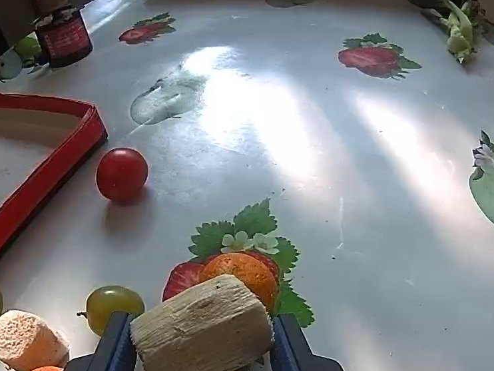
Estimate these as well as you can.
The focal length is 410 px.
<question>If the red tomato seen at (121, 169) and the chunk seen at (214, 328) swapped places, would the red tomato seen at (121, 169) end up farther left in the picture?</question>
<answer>No</answer>
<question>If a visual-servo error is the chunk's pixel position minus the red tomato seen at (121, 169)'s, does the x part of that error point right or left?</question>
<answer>Right</answer>
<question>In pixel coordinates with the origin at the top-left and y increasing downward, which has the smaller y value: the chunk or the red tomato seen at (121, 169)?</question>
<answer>The red tomato</answer>
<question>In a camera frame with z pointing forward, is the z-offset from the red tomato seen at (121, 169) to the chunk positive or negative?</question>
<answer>Negative</answer>
